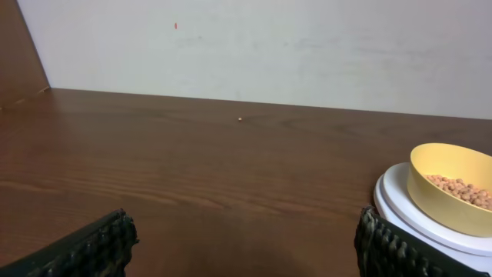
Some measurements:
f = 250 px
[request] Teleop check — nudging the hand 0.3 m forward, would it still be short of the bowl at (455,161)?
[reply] No.
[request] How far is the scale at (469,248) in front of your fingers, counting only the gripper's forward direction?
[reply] That'd be 10.2 cm.
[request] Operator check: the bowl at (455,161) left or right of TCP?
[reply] The bowl at (455,161)? right.
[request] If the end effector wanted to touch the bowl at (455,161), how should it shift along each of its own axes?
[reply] Go 26.2 cm right, 9.1 cm down and 19.7 cm forward.
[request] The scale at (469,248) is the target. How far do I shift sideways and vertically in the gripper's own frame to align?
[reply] Shift 21.9 cm right and 13.3 cm down.
